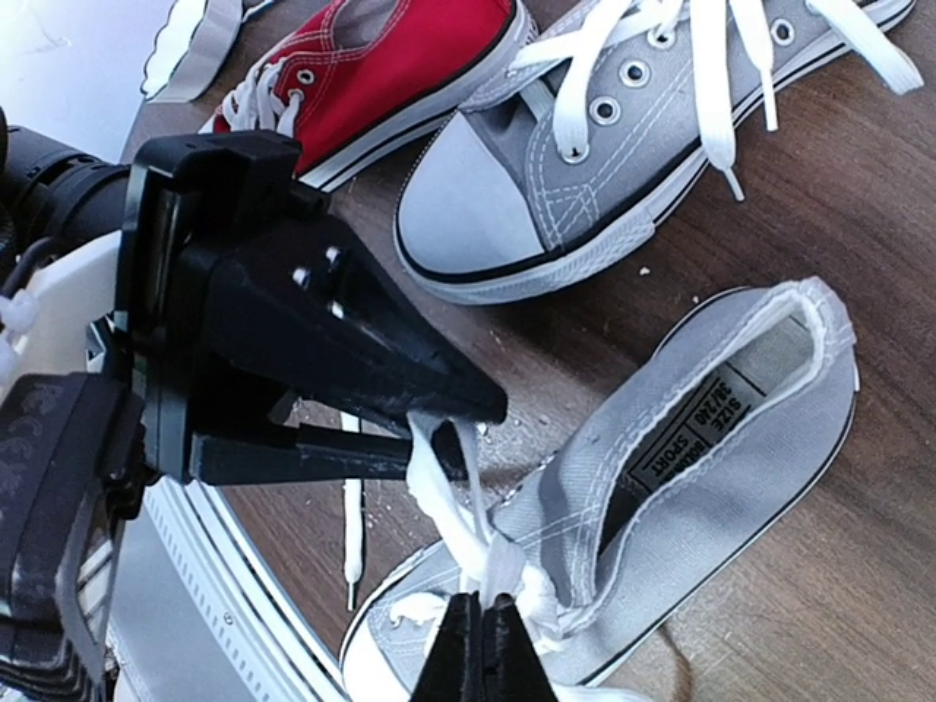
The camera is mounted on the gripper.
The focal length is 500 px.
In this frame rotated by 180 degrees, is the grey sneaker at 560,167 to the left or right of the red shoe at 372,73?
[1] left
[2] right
[1]
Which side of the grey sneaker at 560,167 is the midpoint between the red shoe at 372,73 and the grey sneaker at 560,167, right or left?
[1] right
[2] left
[2]
